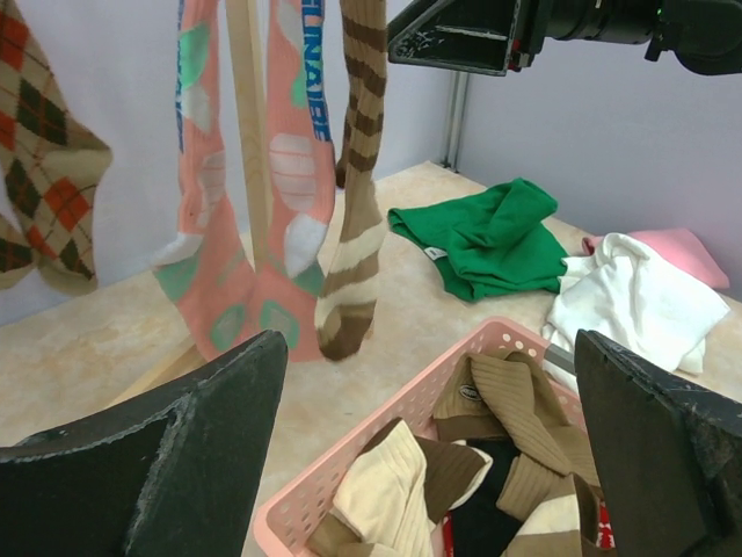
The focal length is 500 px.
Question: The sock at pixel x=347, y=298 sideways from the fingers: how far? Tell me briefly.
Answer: 6.2 centimeters to the left, roughly.

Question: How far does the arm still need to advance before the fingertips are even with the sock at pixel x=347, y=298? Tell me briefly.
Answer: 15.1 centimeters along the approach axis.

